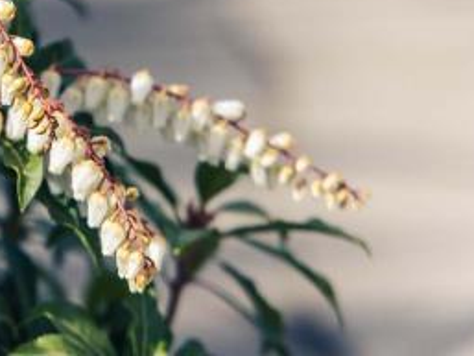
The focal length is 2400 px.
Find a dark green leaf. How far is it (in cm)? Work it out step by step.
Pixel: (297, 227)
Opposite edges: (222, 231), (366, 242)
Apparent span = sqrt((366 - 222)^2 + (242 - 231)^2) = 144 px
Physical span: about 3.5 cm
Distance from the camera = focal length * physical span / apparent span = 2400 * 3.5 / 144 = 58.3 cm
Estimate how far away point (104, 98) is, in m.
0.548
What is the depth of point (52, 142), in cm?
50.1
